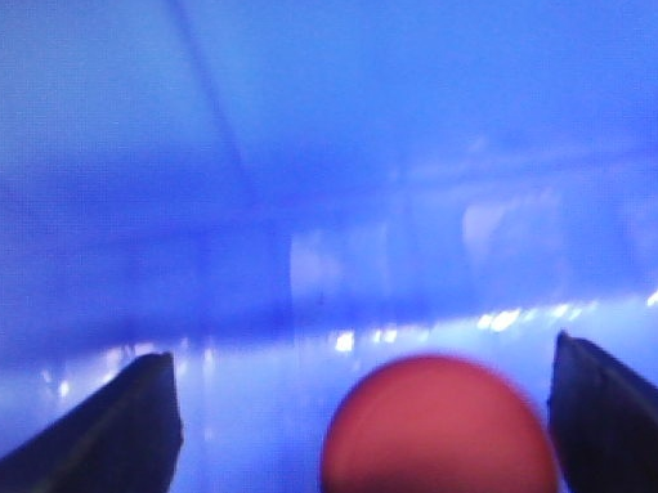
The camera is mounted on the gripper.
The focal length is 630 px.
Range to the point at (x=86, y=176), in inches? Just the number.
7.1
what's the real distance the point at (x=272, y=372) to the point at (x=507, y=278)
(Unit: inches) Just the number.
3.2
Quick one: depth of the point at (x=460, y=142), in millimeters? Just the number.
181
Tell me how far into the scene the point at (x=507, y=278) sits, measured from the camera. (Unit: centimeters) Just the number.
20.4
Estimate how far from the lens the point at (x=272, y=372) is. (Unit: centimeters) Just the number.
19.7
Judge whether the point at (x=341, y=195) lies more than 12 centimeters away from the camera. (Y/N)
Y.
